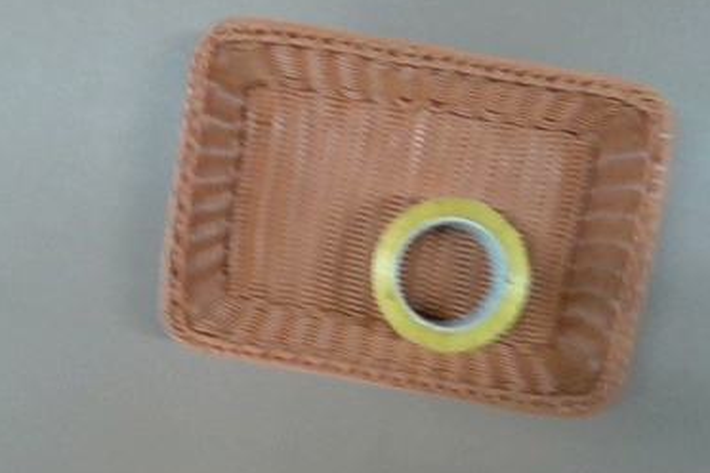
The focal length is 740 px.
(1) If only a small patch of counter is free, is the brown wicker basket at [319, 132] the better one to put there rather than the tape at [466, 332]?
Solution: No.
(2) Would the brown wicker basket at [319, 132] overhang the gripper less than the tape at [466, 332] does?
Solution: No.
